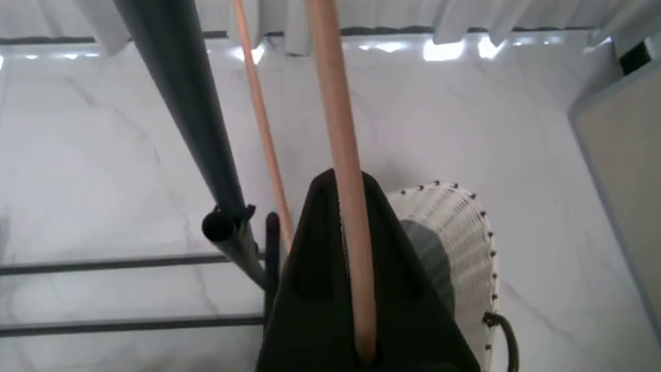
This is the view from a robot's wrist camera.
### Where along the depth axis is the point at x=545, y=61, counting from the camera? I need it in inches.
approximately 51.7 in

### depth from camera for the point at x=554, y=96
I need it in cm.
approximately 127.3 cm

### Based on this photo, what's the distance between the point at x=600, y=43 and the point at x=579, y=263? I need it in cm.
approximately 78.6 cm

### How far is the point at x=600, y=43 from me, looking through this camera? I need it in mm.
approximately 1368 mm

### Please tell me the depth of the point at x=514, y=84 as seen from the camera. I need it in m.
approximately 1.266 m

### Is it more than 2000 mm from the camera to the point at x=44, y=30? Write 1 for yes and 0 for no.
0

